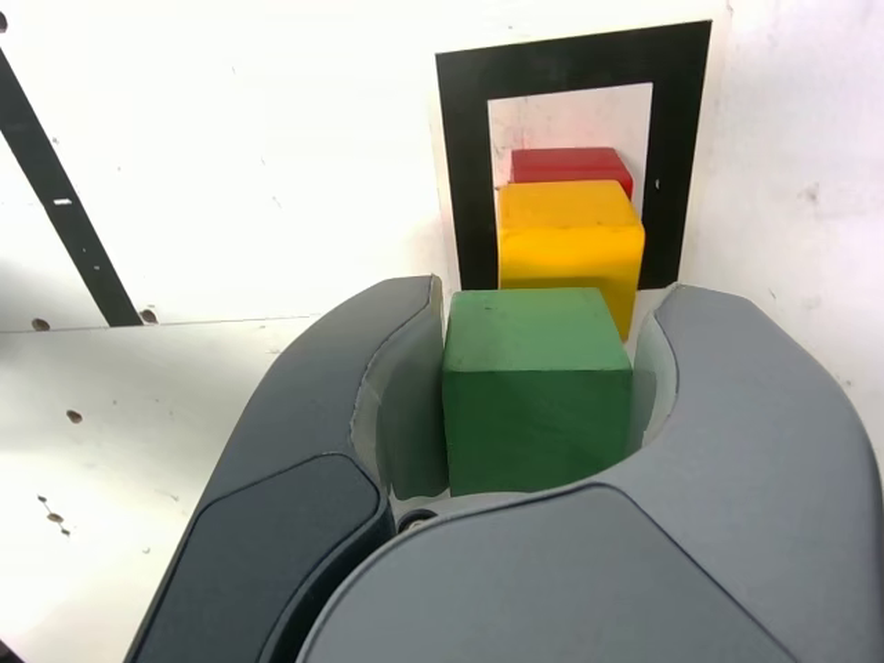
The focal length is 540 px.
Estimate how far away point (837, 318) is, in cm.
24.5
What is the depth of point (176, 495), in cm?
36.0
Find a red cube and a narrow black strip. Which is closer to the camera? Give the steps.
Red cube: at (567, 165), depth ~ 19.9 cm
Narrow black strip: at (115, 297), depth ~ 27.3 cm
Compare the depths: 19.9 < 27.3
Answer: red cube
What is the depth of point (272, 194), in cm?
23.5
